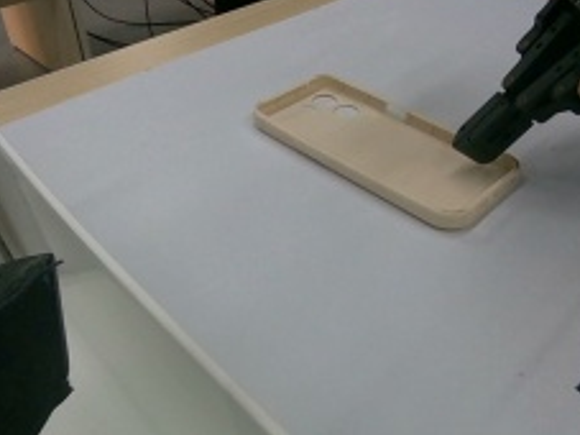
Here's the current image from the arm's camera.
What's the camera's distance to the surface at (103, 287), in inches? 6.7
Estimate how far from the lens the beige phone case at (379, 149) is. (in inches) 14.4
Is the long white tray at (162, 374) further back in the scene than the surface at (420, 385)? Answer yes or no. No
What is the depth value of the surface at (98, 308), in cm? 18.8
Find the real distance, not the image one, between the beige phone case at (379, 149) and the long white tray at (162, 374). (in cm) 24.4
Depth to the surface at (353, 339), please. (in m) 0.250
